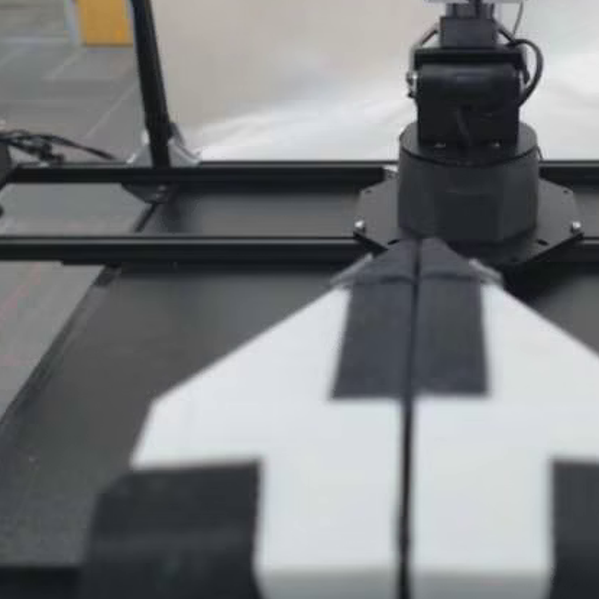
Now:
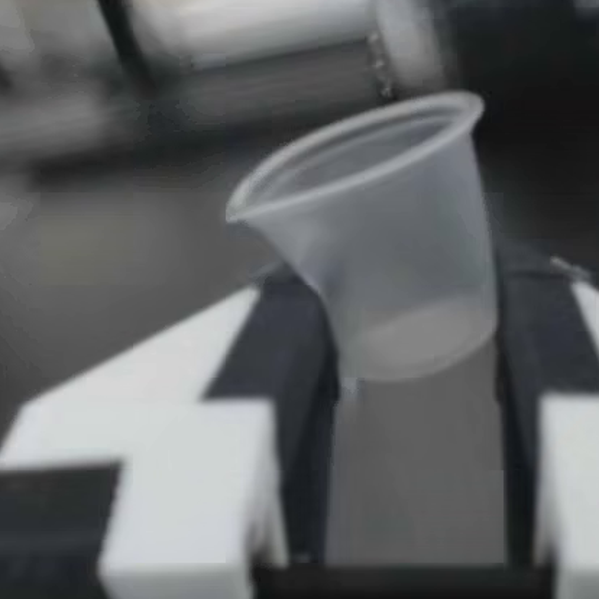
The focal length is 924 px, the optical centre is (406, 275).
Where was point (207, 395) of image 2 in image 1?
moved
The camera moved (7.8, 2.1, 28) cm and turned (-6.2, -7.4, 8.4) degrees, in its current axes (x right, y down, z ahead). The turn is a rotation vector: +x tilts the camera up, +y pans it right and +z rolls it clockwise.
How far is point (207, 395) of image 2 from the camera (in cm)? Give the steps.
Same point in image 1: it moved, so can't triangulate
Depth ≈ 7.2 cm
